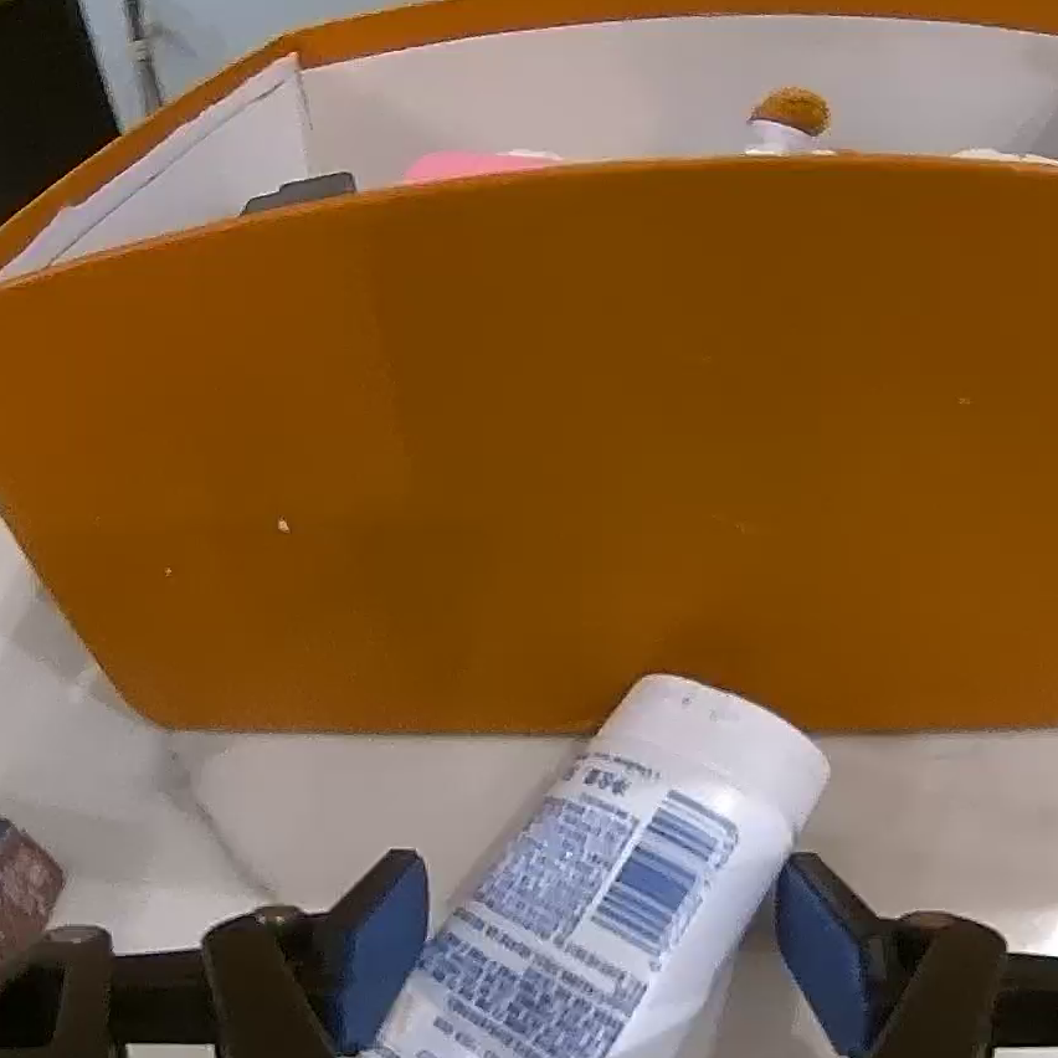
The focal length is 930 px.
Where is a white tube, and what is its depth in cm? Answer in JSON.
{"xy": [556, 992], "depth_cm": 13.7}
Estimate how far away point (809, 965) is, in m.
0.116
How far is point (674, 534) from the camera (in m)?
0.148
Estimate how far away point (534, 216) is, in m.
0.108
